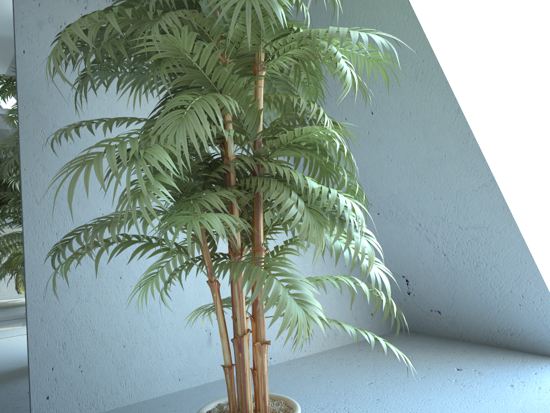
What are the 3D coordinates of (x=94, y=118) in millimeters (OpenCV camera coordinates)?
(-805, -395, 2128)

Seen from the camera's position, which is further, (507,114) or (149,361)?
(149,361)

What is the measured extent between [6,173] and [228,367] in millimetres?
1291

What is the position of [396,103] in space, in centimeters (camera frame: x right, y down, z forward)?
(52, -44, 203)

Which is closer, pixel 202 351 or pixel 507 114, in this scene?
pixel 507 114

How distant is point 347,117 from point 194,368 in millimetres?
1419

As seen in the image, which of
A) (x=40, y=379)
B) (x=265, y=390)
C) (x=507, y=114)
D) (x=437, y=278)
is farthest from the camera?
(x=437, y=278)

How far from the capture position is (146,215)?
2.93ft

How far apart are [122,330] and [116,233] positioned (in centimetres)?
43

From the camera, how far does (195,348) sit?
2.33 meters

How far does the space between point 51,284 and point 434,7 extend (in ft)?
6.16

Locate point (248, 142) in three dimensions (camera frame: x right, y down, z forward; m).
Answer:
(-0.07, -0.17, 1.26)

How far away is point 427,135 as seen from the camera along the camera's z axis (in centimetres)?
203

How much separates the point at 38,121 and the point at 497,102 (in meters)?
1.93

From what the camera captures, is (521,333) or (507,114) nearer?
(507,114)

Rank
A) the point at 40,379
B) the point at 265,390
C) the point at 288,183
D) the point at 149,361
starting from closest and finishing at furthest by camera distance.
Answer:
the point at 288,183
the point at 265,390
the point at 40,379
the point at 149,361

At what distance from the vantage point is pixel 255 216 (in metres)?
1.27

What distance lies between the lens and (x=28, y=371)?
6.29ft

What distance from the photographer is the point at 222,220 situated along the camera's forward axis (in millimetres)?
1125

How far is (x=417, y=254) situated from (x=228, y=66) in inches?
70.6

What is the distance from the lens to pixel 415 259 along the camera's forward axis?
262cm

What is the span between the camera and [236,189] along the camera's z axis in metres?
1.21

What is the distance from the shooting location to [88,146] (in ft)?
6.90
